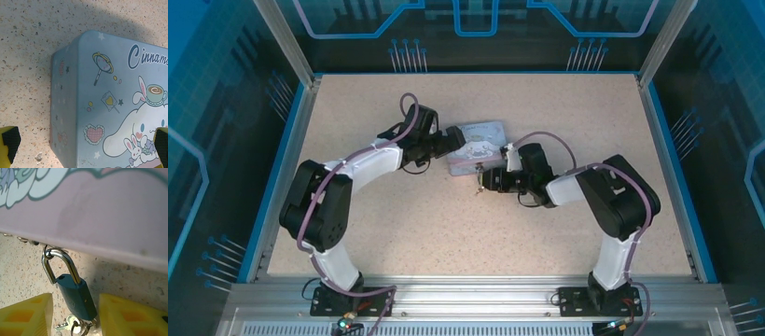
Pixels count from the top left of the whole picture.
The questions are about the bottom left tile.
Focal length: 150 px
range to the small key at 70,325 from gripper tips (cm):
4
